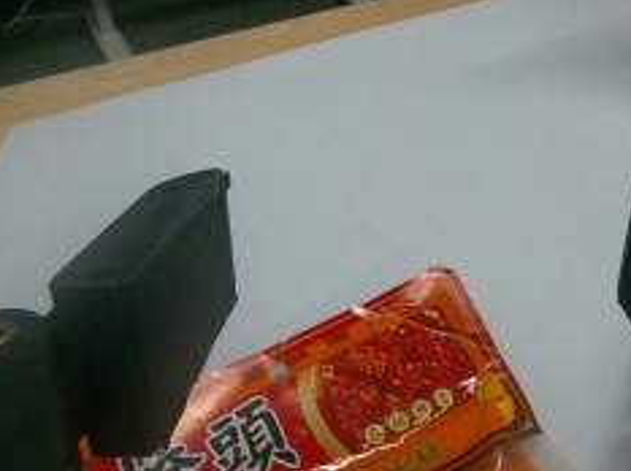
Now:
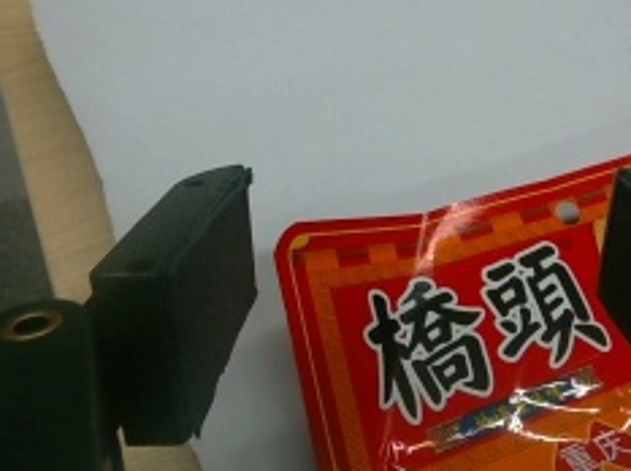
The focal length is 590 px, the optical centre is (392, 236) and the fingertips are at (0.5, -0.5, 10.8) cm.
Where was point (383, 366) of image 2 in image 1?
out of view
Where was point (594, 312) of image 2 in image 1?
[290, 441]
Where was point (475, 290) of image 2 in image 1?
[200, 441]
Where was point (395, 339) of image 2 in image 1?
out of view
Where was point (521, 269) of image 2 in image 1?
[236, 419]
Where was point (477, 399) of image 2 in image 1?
out of view
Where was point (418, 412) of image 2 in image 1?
out of view
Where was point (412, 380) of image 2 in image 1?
out of view
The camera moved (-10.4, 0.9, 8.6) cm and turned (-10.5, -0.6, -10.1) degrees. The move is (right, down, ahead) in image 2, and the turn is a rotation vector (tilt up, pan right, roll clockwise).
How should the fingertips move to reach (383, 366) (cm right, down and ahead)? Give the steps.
Same point in image 1: out of view, so can't triangulate
Depth by eye ≈ 13.9 cm
Right of the camera = (x − centre x) × depth ÷ focal length = (383 − 392) × 13.9 ÷ 590 = -0.2 cm
Down from the camera = (y − centre y) × depth ÷ focal length = (366 − 236) × 13.9 ÷ 590 = 3.1 cm
Offset = (right, down, depth) − fingertips = (-0.2, 3.1, 13.9) − (0.5, -0.5, 10.8) = (-0.7, 3.6, 3.1) cm
Between the fingers? no
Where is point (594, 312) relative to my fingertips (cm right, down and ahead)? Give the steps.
Same point in image 1: (290, 441)
Lens distortion: small
With the camera's turn undone = (290, 441) rotated by (10.5, 0.6, 10.1) degrees = (277, 307)
Parallax in x = 277 − 594 = -317 px
Pixels from centre = 277 − 392 = -115 px
Depth = (focal length × move right − pixels from centre × move ahead) ÷ parallax = (590 × (-10.4) − (-115) × 8.6) ÷ (-317) = (-6136 − (-989)) ÷ (-317) = -5147 ÷ (-317) = 16.2 cm
Right of the camera = (x − centre x) × depth ÷ focal length = (594 − 392) × 16.2 ÷ 590 = 5.5 cm
Down from the camera = (y − centre y) × depth ÷ focal length = (312 − 236) × 16.2 ÷ 590 = 2.1 cm
Offset = (right, down, depth) − fingertips = (5.5, 2.1, 16.2) − (0.5, -0.5, 10.8) = (5.0, 2.6, 5.4) cm
Between the fingers? no
